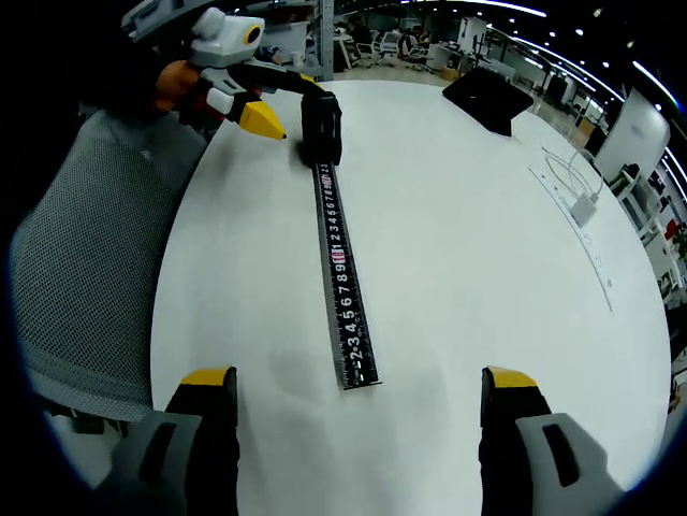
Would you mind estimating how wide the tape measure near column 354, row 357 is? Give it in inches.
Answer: 1 in
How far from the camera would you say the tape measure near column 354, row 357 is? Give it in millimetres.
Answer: 143 mm
